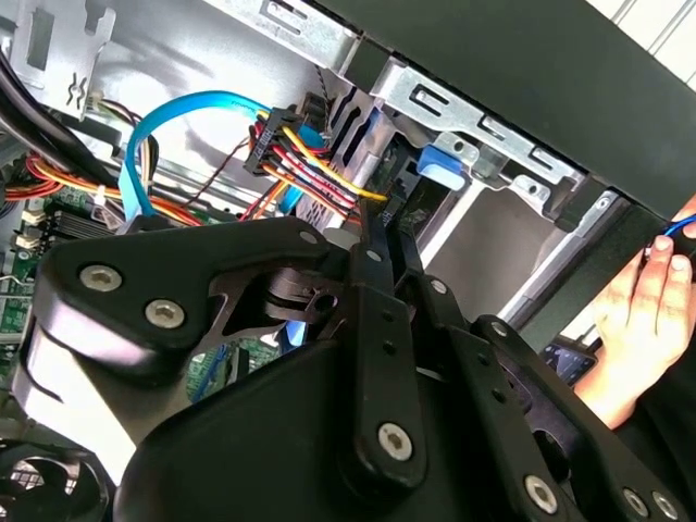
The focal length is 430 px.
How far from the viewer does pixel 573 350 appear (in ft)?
1.47

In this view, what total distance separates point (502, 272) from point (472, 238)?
0.04 meters

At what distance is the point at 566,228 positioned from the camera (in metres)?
0.16

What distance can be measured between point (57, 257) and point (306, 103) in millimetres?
203

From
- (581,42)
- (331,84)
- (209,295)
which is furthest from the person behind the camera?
(331,84)

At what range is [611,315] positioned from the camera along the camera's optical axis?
0.40 metres

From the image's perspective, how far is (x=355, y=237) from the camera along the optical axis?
0.435 feet

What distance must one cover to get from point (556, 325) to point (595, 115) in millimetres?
86

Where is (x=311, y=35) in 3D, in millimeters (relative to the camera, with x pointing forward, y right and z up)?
(114, -9, 60)

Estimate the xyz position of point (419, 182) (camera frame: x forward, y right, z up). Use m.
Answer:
(0.158, 0.027, 0.028)

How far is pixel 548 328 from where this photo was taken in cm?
17.9

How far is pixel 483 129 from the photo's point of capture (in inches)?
5.28

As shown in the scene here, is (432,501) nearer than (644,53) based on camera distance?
Yes

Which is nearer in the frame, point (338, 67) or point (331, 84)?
point (338, 67)

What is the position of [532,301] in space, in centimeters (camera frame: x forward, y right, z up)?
(17.6, 7.6, -1.8)

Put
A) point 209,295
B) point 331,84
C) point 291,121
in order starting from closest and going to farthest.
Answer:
point 209,295
point 291,121
point 331,84

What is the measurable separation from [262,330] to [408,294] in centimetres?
4.3

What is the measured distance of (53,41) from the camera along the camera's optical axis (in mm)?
198

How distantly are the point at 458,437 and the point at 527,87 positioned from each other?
100mm

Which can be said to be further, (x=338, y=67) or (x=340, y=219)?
(x=340, y=219)

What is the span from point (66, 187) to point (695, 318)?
492mm

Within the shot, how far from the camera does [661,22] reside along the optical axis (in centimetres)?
29.0

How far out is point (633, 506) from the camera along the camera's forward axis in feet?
0.24
